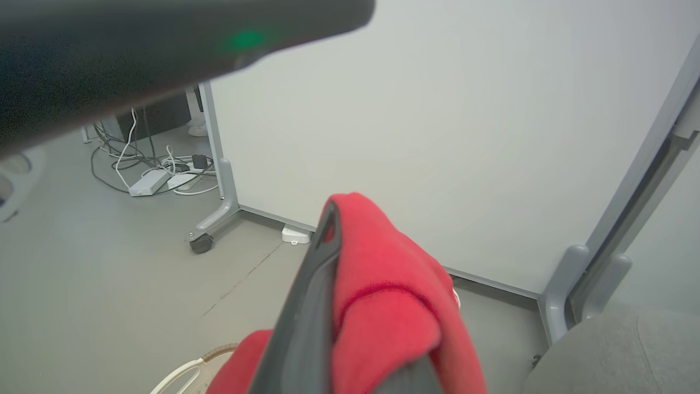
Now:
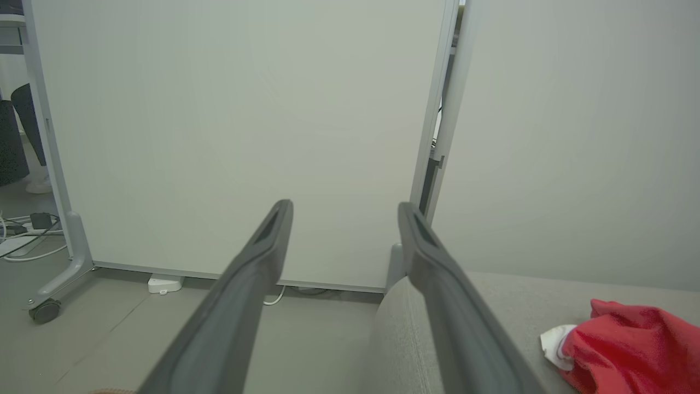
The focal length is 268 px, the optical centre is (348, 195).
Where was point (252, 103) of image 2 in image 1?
[413, 44]
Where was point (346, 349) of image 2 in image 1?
[482, 355]
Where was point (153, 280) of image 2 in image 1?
[286, 230]
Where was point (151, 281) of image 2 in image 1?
[284, 230]
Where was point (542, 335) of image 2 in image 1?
out of view
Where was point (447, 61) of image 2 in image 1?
out of view
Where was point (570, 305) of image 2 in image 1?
out of view
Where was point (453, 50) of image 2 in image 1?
out of view
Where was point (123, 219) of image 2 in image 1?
[265, 170]
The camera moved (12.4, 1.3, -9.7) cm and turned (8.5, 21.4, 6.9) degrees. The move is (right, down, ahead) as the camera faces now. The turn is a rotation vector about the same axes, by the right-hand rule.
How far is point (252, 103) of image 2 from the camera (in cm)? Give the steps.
Same point in image 1: (413, 44)
Lens distortion: small
With the camera's turn undone = (413, 44) rotated by (-8.5, -21.4, -6.9) degrees = (296, 93)
Parallax in x = 296 − 252 = 44 px
Pixels from centre = 296 − 348 = -52 px
Depth = (focal length × move right − pixels from centre × move ahead) ÷ parallax = (268 × 12.4 − (-52) × (-9.7)) ÷ 44 = (3323.2 − 504.4) ÷ 44 = 2818.8 ÷ 44 = 64.1 cm
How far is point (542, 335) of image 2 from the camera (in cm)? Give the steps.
Same point in image 1: out of view, so can't triangulate
Estimated depth ≈ 31.6 cm
